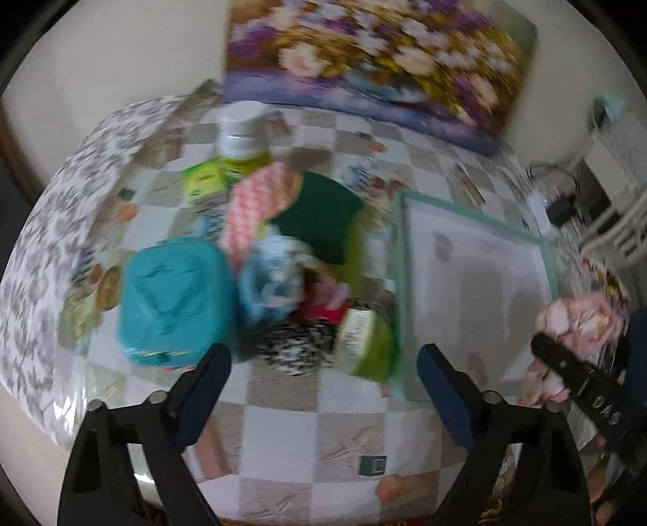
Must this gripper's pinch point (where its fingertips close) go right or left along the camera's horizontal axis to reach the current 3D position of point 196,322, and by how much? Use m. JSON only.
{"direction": "left", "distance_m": 0.071}

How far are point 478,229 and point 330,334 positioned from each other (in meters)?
0.274

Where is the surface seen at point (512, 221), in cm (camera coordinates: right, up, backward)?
(34.2, 10.1, -34.0)

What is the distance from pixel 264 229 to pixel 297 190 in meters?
0.056

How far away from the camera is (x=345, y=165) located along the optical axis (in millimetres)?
325

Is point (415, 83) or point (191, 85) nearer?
point (415, 83)

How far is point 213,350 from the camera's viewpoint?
89mm

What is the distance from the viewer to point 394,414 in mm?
195

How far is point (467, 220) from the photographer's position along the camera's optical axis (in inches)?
11.71

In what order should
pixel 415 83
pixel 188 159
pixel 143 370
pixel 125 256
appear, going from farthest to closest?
pixel 415 83 → pixel 188 159 → pixel 125 256 → pixel 143 370

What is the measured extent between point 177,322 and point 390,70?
49.8cm

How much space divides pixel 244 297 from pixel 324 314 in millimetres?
67

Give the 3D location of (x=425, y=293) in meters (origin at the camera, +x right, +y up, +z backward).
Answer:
(0.110, -0.017, -0.249)

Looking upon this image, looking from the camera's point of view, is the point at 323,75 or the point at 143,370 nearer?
the point at 143,370

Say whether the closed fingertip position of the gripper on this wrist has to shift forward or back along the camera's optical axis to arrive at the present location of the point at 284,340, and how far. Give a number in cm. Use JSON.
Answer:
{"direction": "forward", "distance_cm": 5.0}

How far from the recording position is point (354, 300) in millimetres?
212

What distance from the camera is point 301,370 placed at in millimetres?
179

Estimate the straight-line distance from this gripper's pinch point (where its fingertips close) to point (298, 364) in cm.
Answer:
5.8

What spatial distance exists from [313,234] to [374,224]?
10.2cm

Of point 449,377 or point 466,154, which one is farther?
point 466,154

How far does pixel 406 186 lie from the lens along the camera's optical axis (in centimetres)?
32.3

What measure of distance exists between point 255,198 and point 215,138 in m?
0.192

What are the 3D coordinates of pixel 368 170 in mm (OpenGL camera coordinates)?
(65, 153, -326)

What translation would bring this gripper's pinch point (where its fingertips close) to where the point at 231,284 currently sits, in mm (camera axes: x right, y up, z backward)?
(-56, 31, -16)

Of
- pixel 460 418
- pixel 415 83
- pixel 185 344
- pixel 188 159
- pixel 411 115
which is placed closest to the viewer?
pixel 460 418

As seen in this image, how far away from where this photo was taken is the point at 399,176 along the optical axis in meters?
0.330

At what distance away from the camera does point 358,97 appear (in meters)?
0.375
